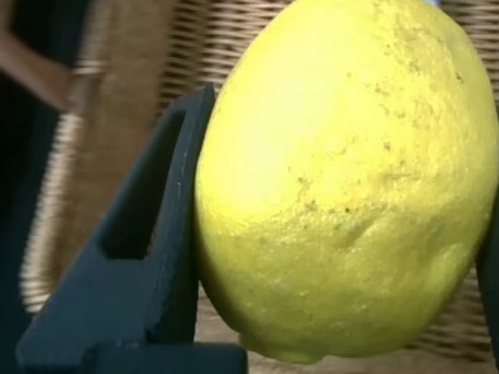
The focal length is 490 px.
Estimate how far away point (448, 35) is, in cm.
10.8
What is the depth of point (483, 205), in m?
0.102
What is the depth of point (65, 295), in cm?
8.1
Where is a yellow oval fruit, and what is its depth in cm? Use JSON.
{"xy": [346, 185], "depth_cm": 9.0}
